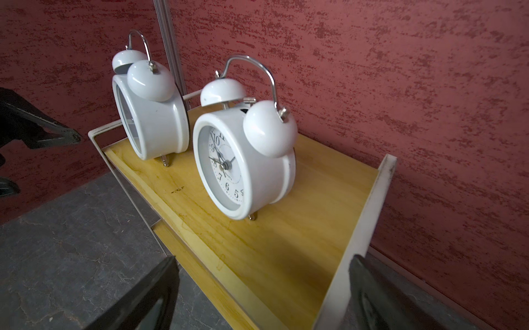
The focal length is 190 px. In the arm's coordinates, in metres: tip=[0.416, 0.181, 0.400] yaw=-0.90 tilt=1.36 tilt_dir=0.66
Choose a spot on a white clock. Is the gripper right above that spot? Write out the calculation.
White clock: pixel (247, 179)
Where the gripper would land: (258, 302)
Error right in the image ~ -0.010 m
Error up in the image ~ 0.042 m
Image right, in the arm's axes = (cos(yaw), sin(yaw)) = (cos(-0.90), sin(-0.90)) = (0.622, -0.783)
Image up, in the arm's axes = (-sin(yaw), cos(yaw)) = (0.783, 0.622)
Move = error right * image right + error up * image up = -0.010 * (0.622, -0.783) + 0.042 * (0.783, 0.622) = (0.027, 0.034) m
Target = tip + move = (0.416, 0.181) + (0.027, 0.034) = (0.443, 0.215) m
Distance to move = sqrt(0.027**2 + 0.034**2) = 0.043 m
Lined up (within 0.02 m)? 0.043 >= 0.02, so no
